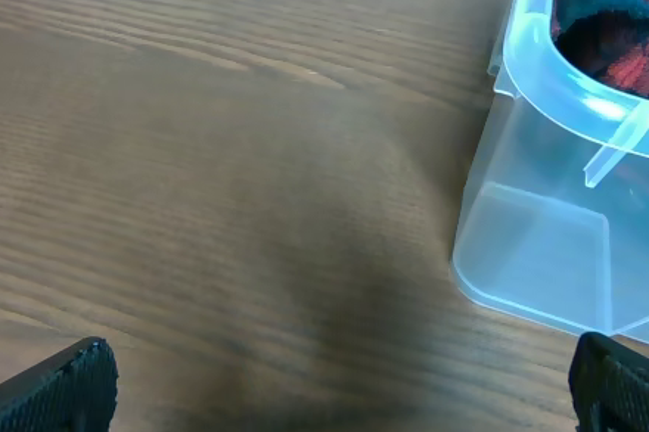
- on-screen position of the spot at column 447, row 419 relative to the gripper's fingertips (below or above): Below
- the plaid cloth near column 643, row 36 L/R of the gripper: Right
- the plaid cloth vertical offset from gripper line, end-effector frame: 49 millimetres up
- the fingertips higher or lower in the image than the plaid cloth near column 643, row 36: Lower
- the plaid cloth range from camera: 160 millimetres
